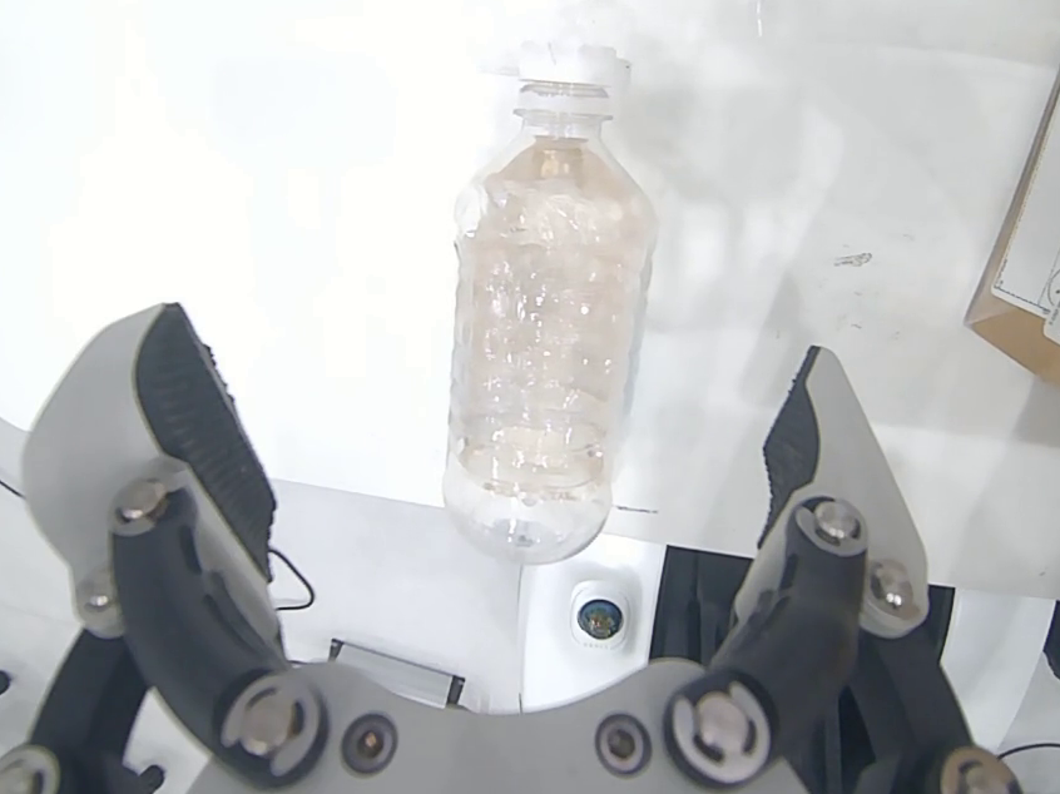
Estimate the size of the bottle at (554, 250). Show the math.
True size ≈ 17.5 cm
Endpoints: (540, 562), (564, 51)
Size in the image = √((564 − 540)² + (562 − 51)²) = 512 px
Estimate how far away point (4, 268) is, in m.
0.286
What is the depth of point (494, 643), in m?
1.182
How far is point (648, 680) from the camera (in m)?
0.061
